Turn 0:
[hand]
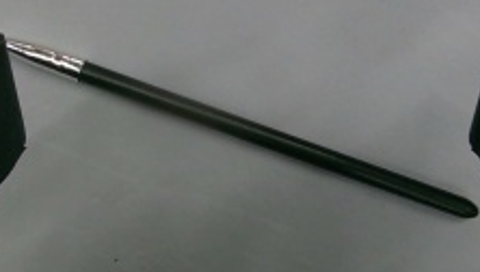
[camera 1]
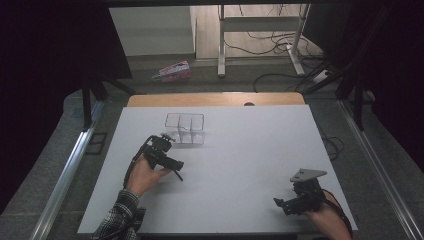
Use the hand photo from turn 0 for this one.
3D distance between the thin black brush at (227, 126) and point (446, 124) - 6.2 centimetres
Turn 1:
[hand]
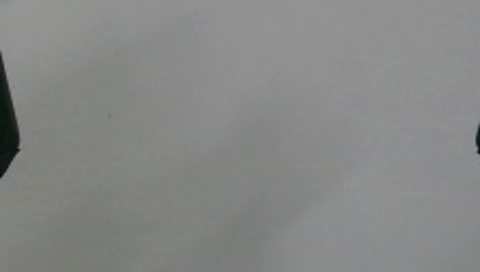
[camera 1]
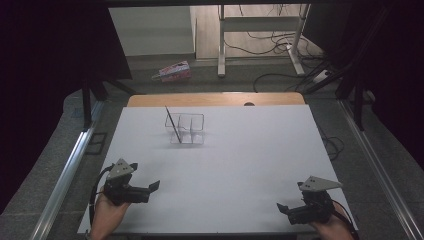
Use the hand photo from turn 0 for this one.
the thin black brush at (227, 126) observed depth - 13.0 centimetres
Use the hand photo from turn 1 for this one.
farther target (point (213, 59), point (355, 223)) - Point (213, 59)
